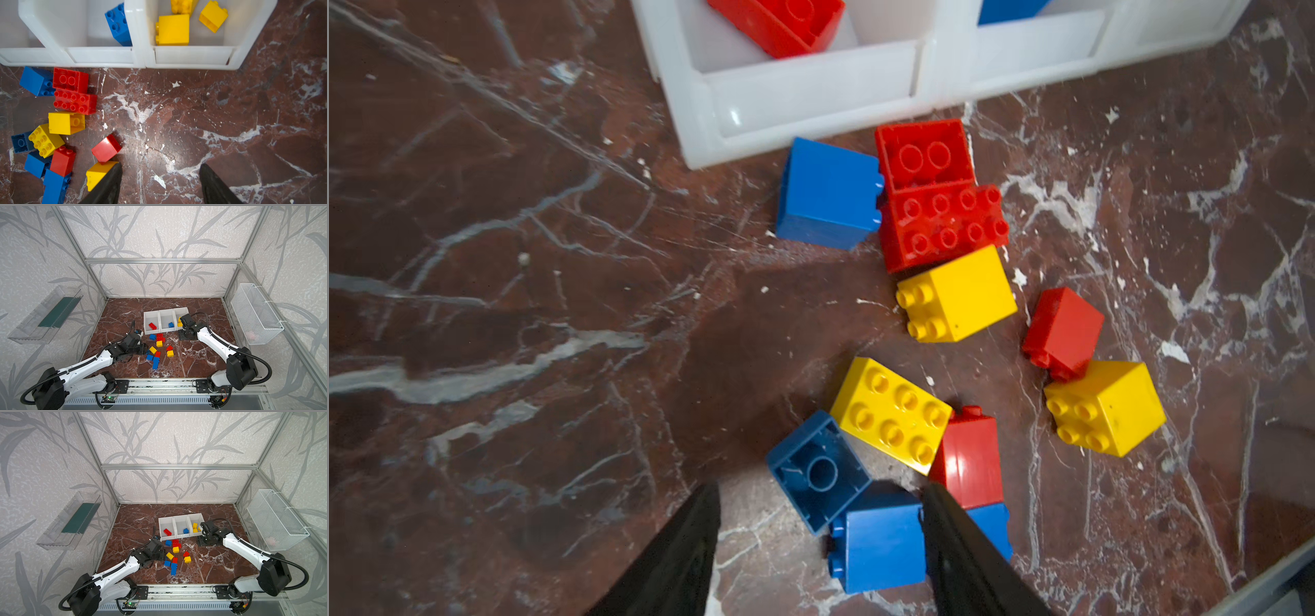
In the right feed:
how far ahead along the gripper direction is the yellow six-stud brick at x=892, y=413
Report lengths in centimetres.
5.8 cm or so.
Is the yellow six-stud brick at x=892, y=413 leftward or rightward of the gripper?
Right!
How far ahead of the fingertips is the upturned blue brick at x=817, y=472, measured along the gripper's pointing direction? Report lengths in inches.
Estimated 1.6 in.
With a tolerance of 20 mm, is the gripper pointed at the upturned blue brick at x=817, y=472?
No.
